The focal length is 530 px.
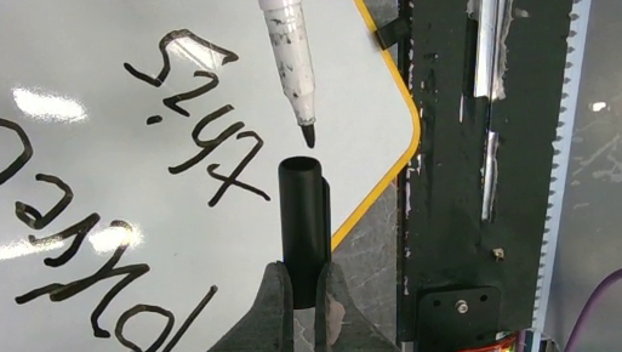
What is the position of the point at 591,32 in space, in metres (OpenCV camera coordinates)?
(0.197, -0.101, 0.371)

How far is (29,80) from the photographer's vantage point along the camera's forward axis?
8.02 inches

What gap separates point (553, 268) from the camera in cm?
43.6

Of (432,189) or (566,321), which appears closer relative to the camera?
(432,189)

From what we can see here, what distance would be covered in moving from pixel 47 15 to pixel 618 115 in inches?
15.11

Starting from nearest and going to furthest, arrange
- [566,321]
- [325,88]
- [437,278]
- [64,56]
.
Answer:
[64,56]
[325,88]
[437,278]
[566,321]

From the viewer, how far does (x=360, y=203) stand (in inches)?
12.24

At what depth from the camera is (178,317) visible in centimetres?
23.4

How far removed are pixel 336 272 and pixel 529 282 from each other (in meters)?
0.356

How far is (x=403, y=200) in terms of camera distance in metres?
0.404

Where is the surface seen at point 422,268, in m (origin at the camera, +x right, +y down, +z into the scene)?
(0.090, 0.076, 0.422)

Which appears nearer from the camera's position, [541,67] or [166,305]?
[166,305]

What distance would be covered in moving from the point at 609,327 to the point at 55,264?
46.6 cm

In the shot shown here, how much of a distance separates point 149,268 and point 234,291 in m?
0.045

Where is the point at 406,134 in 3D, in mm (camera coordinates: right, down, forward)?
(62, -27, 343)

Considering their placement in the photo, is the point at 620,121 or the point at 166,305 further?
the point at 620,121

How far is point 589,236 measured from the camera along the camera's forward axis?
1.405 ft

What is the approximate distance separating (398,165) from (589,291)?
244 millimetres

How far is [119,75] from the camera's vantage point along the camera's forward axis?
8.92 inches

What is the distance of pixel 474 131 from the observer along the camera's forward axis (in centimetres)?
38.8

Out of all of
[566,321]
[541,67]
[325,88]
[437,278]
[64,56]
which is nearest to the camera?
[64,56]

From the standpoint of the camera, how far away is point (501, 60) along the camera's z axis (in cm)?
36.9

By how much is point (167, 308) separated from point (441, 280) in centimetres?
26.3
